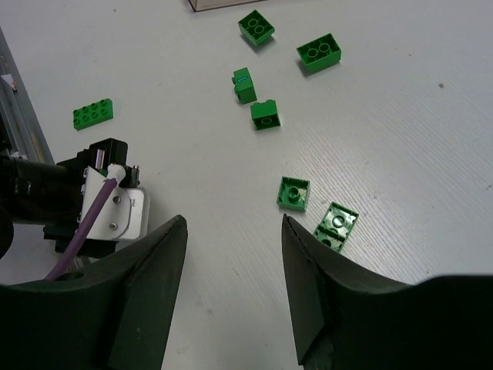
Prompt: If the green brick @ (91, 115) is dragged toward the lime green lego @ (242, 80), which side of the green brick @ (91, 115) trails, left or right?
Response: left

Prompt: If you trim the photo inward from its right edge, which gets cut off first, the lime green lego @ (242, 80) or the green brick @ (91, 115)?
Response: the lime green lego

